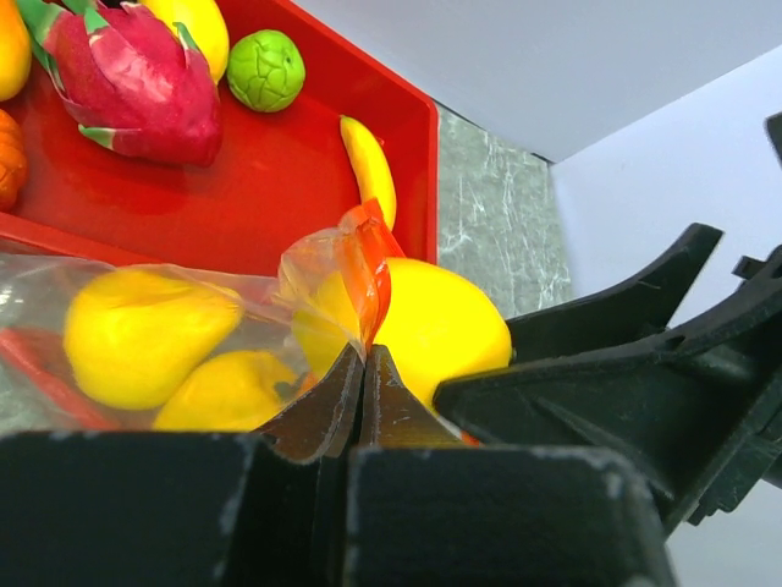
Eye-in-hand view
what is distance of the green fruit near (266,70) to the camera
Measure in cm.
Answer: 41.3
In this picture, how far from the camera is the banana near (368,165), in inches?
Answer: 19.6
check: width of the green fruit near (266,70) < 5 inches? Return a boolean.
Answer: True
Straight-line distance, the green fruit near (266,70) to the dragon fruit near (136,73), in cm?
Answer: 13.2
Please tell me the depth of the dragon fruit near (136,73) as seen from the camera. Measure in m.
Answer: 0.307
